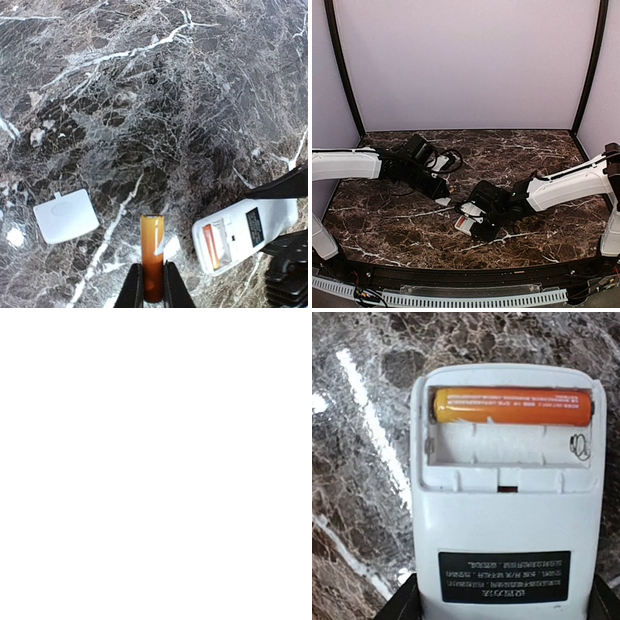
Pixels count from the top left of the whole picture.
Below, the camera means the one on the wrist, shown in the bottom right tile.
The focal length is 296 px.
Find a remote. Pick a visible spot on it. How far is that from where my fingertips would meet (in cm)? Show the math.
Where the fingertips would meet: at (505, 590), depth ≈ 9.4 cm
Remote: at (505, 526), depth ≈ 7.7 cm
Forward = object depth - fingertip depth = 7.7 - 9.4 = -1.7 cm
Right of the fingertips ≈ 0.0 cm
Down from the fingertips ≈ -2.9 cm
Straight-line distance = √(forward² + right² + down²) = √((-1.7)² + 0.0² + (-2.9)²) = 3.4 cm
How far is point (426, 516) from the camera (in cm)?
7.7
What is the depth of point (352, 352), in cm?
10.6
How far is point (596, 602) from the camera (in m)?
0.079
